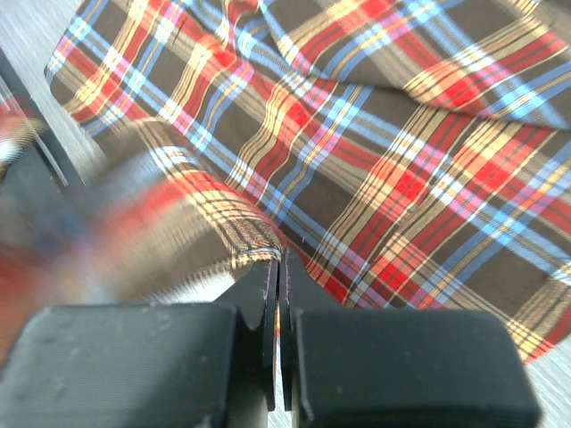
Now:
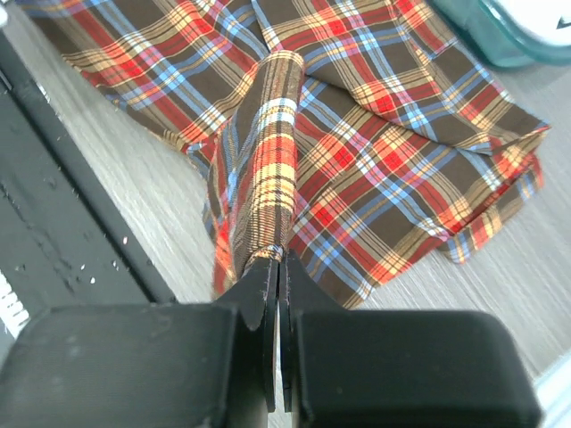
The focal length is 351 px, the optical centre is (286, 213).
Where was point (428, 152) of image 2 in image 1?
[556, 150]
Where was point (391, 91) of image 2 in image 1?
[468, 71]
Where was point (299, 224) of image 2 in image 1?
[357, 291]
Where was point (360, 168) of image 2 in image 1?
[440, 197]
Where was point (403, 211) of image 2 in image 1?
[523, 255]
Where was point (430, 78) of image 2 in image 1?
[541, 31]
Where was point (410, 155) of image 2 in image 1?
[522, 161]
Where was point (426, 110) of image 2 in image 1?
[539, 83]
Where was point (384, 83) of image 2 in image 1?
[454, 62]
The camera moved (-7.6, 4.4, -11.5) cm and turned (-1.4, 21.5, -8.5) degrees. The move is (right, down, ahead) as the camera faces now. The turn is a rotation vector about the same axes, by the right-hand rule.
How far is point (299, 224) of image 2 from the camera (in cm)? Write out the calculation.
Same point in image 1: (357, 291)
Lens distortion: small
With the camera's turn undone = (357, 291) rotated by (1.4, -21.5, 8.5) degrees = (212, 282)
Disparity in x = 212 - 299 = -87 px
Pixels from centre = 212 - 286 = -74 px
Depth = (focal length * move right - pixels from centre * move ahead) / disparity = (351 * (-7.6) - (-74) * (-11.5)) / (-87) = (-2667.6 - 851) / (-87) = -3518.6 / (-87) = 40.4 cm
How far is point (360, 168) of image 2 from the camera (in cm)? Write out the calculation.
Same point in image 1: (440, 197)
Lens distortion: small
With the camera's turn undone = (440, 197) rotated by (1.4, -21.5, 8.5) degrees = (301, 202)
Disparity in x = 301 - 360 = -59 px
Pixels from centre = 301 - 286 = 15 px
Depth = (focal length * move right - pixels from centre * move ahead) / disparity = (351 * (-7.6) - 15 * (-11.5)) / (-59) = (-2667.6 - (-172.5)) / (-59) = -2495.1 / (-59) = 42.3 cm
